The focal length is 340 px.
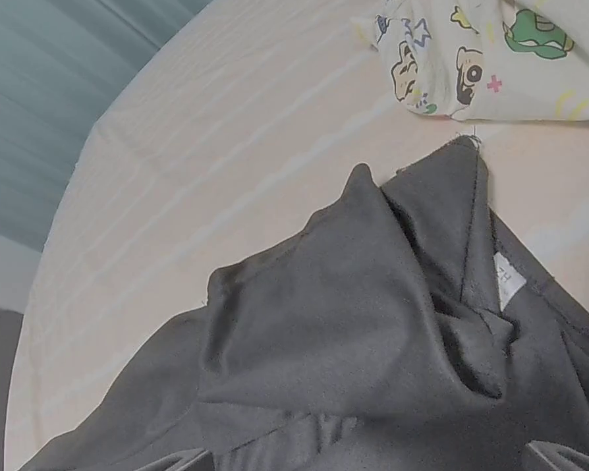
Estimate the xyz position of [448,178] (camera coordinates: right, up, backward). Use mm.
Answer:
(73, 29, -154)

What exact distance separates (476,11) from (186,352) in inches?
11.78

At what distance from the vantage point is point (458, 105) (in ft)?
0.600

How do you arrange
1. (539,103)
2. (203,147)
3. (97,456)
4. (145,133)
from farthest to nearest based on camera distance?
1. (145,133)
2. (203,147)
3. (97,456)
4. (539,103)

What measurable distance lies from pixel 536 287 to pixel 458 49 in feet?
0.500

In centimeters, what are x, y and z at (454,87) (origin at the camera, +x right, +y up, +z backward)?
(9.3, 9.3, -18.6)

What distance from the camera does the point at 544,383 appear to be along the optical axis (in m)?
0.096

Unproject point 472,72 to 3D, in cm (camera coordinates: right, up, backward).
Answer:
(9.8, 9.8, -17.3)

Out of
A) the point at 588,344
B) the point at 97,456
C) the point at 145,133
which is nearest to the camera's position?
the point at 588,344

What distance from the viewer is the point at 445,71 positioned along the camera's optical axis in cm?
18.7

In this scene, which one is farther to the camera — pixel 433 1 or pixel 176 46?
pixel 176 46

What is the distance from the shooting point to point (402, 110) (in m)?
0.224

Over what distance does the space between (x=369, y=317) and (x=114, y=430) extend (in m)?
0.261

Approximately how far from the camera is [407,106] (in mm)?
201

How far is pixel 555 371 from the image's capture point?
0.096 metres

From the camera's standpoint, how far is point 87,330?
0.417 m

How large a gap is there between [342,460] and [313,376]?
0.140 feet

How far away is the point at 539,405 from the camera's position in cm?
9.2

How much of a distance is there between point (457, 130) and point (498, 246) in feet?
0.276

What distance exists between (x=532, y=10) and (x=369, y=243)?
155mm

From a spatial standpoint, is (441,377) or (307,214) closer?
(441,377)

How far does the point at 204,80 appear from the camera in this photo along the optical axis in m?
0.534

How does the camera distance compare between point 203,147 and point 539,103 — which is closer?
point 539,103
